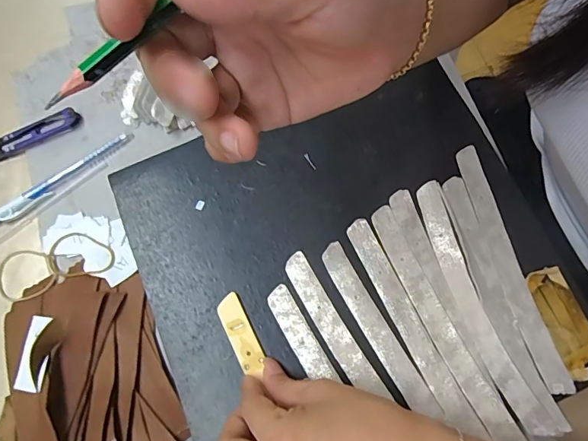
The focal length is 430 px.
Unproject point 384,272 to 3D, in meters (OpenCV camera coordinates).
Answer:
(0.070, 0.040, 0.323)

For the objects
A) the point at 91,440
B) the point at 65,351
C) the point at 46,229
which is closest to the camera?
the point at 91,440

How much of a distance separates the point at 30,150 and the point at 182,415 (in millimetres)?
270

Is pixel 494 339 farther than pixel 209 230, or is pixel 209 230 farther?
pixel 209 230

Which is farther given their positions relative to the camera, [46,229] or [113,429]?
[46,229]

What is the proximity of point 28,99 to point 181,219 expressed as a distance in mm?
207

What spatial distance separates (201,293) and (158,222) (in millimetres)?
69

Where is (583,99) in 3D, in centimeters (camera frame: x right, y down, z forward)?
(16.3, -6.7, 23.2)

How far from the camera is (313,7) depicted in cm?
16.6

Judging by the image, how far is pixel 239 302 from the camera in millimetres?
323

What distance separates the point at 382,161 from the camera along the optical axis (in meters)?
0.36

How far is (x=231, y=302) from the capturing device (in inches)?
12.66

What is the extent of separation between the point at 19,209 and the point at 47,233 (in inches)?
1.27

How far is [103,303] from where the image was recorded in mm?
340

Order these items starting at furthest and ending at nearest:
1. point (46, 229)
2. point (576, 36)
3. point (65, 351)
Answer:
point (46, 229), point (65, 351), point (576, 36)

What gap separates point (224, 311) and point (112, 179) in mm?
150

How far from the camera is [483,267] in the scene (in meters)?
0.32

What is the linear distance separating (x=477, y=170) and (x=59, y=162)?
0.36m

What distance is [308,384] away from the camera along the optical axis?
0.27 m

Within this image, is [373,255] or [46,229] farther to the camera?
[46,229]

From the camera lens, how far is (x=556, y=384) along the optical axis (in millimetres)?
289

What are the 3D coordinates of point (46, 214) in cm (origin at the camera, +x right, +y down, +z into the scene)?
(-20.9, -0.5, 37.9)

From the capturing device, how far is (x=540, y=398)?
0.28 m
